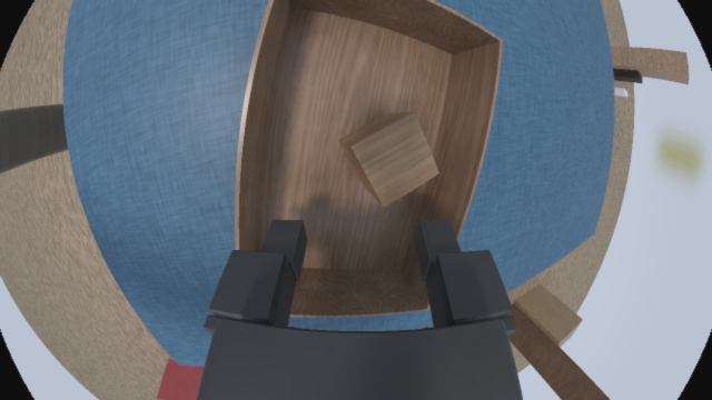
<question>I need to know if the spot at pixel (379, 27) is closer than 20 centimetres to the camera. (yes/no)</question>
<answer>yes</answer>
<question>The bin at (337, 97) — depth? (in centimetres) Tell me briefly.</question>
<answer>Approximately 14.5 centimetres.</answer>
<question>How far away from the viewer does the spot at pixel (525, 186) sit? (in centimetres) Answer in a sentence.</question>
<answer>It's 21.9 centimetres away.</answer>
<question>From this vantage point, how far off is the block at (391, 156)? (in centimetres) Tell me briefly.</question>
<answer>Depth: 12.5 centimetres.</answer>
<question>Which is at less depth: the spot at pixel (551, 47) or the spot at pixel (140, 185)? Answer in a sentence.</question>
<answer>The spot at pixel (140, 185) is closer to the camera.</answer>
